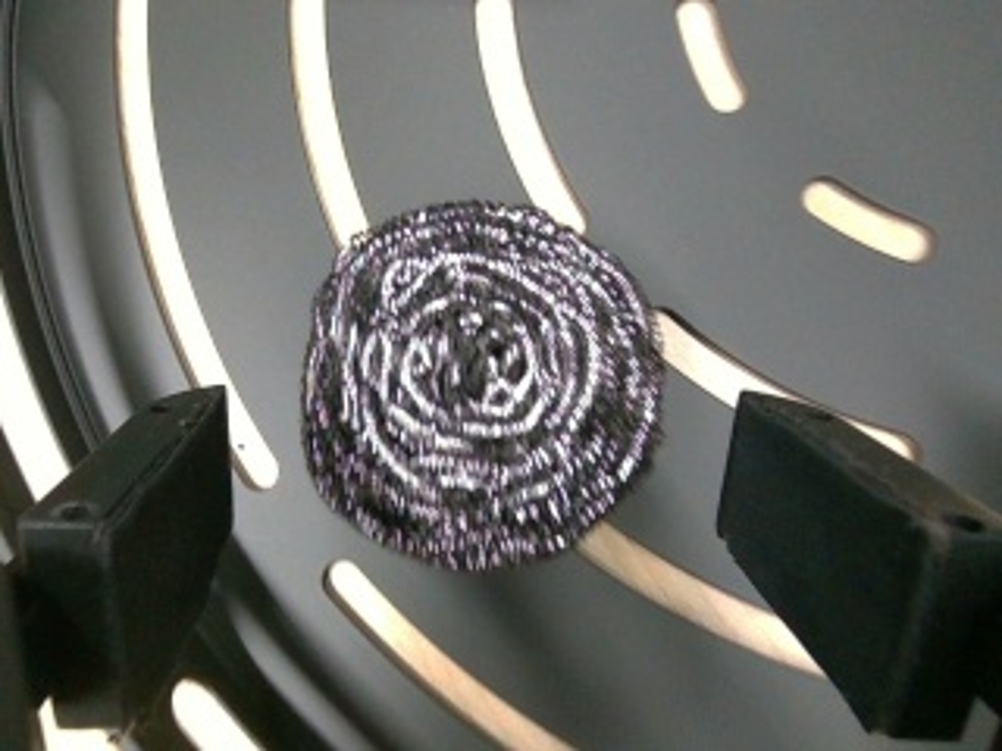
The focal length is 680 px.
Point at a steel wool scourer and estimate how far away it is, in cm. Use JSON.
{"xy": [483, 405], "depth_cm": 9.9}
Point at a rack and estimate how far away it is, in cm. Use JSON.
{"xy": [847, 95], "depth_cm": 13.3}
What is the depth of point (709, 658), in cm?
13.0
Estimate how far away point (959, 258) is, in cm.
12.9
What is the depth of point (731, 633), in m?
0.130
